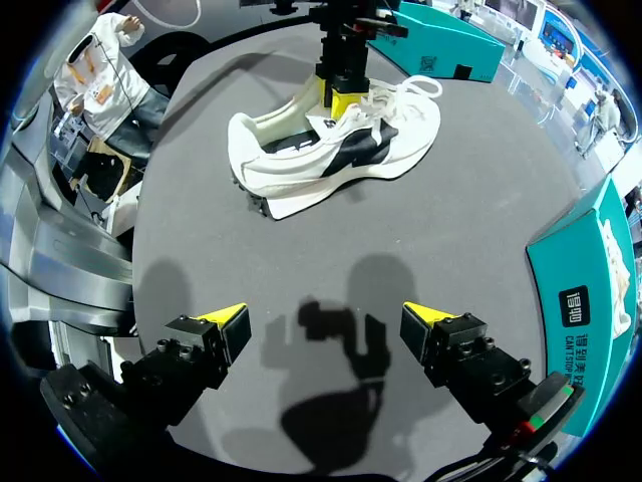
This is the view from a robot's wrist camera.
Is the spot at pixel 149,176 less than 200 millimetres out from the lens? No
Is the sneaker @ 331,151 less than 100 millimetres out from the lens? No
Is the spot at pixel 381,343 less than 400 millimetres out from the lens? Yes
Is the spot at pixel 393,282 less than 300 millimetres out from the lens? Yes
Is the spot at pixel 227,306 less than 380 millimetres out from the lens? Yes
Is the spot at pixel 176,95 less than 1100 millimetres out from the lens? Yes
